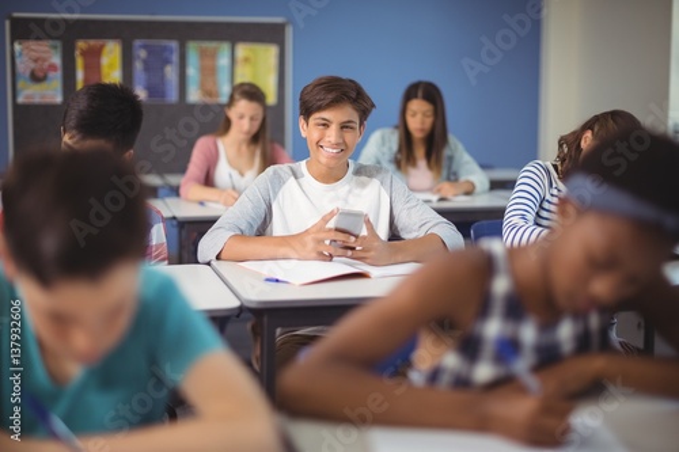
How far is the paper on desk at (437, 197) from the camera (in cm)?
464.5
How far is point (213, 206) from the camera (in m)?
4.508
